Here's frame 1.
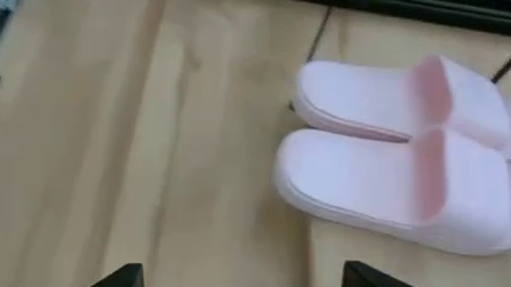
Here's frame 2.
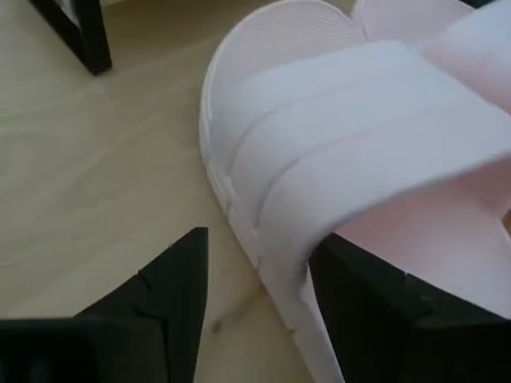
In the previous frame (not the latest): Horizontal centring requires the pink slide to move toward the left.
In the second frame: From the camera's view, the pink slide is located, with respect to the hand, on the right.
